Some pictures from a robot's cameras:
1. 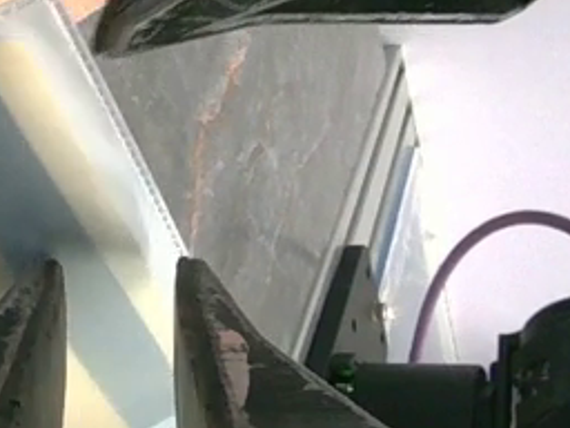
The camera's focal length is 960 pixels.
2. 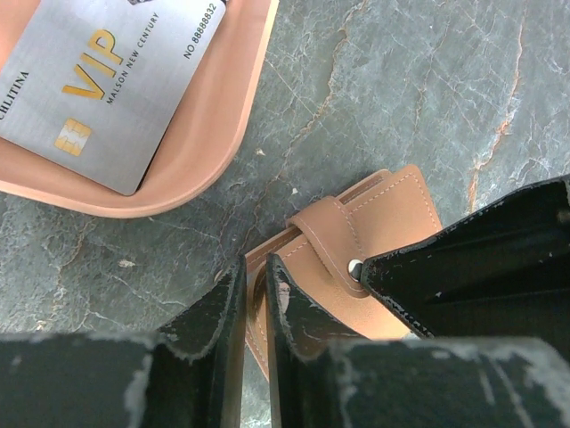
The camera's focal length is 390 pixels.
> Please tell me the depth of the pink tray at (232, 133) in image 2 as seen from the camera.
120 millimeters
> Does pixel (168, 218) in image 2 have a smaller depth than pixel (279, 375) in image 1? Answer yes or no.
no
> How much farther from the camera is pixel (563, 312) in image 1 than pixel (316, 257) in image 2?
222 millimeters
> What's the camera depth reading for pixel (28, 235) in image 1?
141 millimeters
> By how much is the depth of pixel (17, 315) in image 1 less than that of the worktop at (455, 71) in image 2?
117 millimeters
